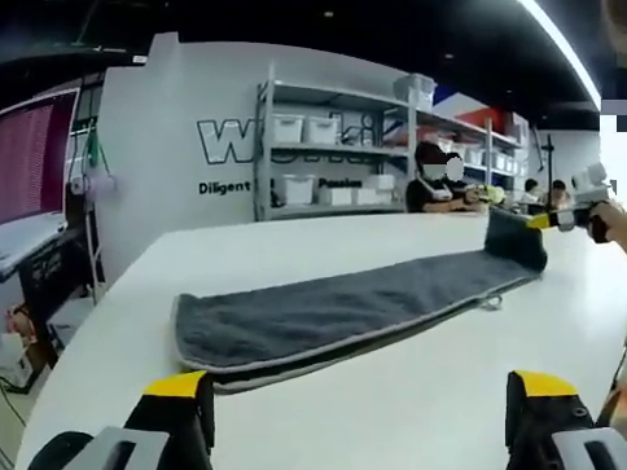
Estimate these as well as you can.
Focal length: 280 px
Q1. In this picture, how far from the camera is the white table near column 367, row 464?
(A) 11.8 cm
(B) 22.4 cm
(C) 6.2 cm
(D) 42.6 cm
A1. A

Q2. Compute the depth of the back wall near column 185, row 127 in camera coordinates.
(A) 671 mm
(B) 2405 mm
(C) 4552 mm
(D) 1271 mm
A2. B

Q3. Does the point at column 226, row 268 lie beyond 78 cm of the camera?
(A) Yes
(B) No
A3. B

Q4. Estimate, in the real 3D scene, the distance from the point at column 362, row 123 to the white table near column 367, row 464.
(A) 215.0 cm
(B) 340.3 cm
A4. B

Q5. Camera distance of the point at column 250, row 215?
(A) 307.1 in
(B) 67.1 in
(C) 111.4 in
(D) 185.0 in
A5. C

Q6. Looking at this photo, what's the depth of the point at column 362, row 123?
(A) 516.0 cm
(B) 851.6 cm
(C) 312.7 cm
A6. C

